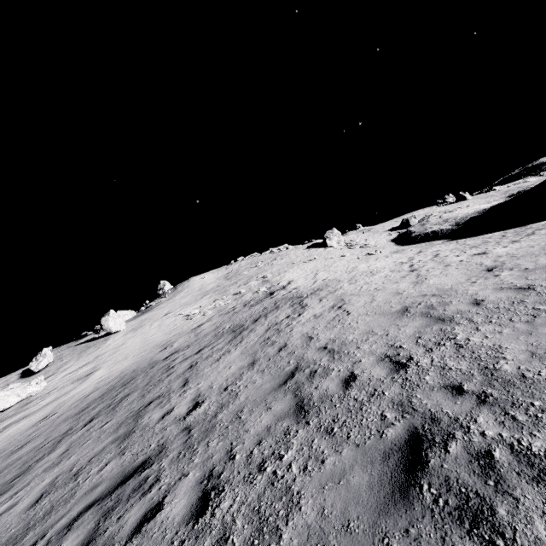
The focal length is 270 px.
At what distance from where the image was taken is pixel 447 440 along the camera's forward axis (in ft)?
10.6

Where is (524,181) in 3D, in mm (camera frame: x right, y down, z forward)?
(68506, -25006, 74438)

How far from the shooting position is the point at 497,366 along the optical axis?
4180mm

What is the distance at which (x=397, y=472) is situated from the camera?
3131 mm

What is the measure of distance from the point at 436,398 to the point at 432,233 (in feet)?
113

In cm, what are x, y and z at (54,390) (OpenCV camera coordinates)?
(-1498, 803, 1869)

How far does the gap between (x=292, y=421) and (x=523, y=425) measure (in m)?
3.40

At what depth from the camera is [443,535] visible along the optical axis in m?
2.32

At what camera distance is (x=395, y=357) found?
5785 millimetres

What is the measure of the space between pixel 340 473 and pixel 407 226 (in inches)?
1997

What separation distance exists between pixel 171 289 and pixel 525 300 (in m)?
56.6

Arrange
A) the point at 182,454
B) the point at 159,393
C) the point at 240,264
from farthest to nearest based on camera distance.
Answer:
the point at 240,264
the point at 159,393
the point at 182,454

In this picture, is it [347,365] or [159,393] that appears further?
[159,393]

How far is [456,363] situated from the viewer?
4.70 metres

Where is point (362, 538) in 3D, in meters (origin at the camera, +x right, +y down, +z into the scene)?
(0.85, 2.53, 2.60)

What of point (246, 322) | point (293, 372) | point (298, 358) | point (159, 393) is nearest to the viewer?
point (293, 372)

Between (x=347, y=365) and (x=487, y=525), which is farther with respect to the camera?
(x=347, y=365)

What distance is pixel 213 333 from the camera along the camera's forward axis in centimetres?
1666

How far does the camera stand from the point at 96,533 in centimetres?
450

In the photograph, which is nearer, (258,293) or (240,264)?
(258,293)

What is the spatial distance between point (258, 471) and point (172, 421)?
4.35 meters

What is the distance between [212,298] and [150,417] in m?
24.2

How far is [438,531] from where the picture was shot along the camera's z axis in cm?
236
